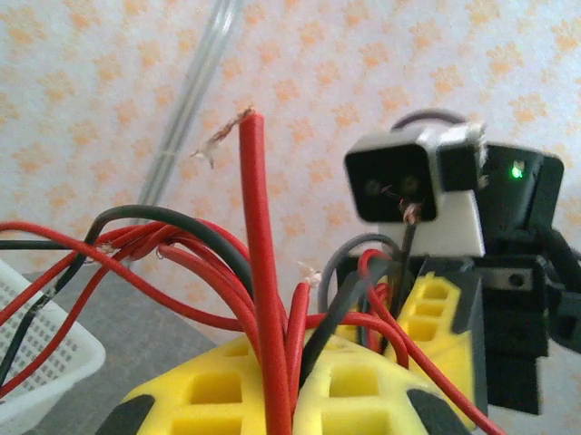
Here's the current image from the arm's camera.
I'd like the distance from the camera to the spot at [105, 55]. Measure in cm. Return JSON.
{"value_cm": 60.2}
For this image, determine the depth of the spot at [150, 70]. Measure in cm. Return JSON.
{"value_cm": 69.4}
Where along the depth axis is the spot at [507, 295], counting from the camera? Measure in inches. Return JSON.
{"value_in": 6.5}
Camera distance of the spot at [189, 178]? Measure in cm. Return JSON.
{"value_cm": 82.3}
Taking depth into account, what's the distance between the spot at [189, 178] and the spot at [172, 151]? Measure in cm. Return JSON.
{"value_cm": 6.9}
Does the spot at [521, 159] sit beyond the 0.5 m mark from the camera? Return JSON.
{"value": false}
